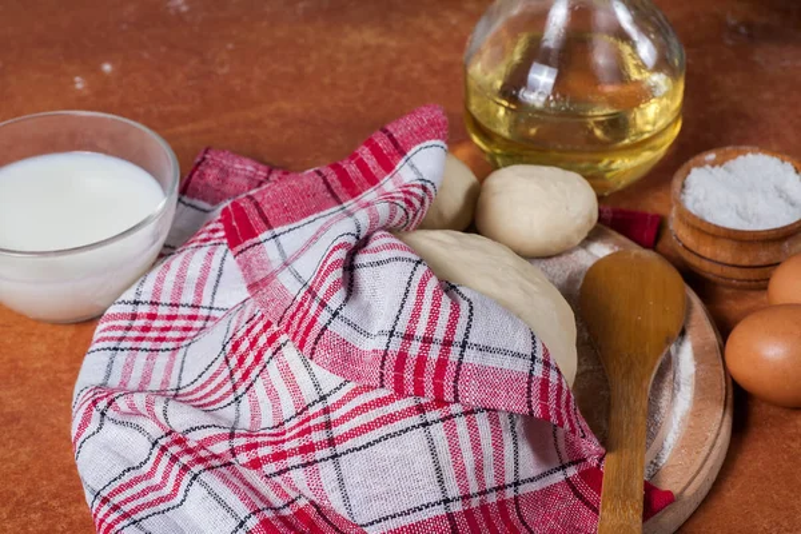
The golden oil sits 82.3 cm from the camera.
The depth of the wooden bowl at (724,269) is 80.8 cm.
The estimated length of the golden oil is 11.4 cm.
